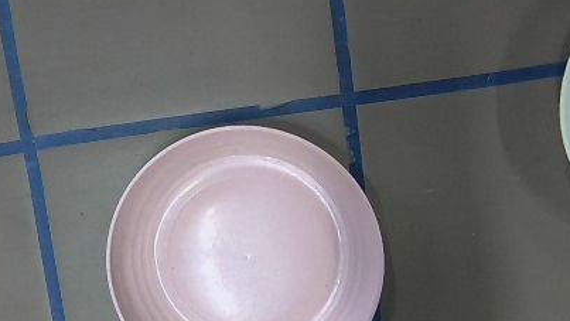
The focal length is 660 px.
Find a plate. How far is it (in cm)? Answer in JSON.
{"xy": [246, 246], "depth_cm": 49.8}
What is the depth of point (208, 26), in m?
0.481
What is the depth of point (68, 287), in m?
0.510
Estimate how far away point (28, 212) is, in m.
0.504
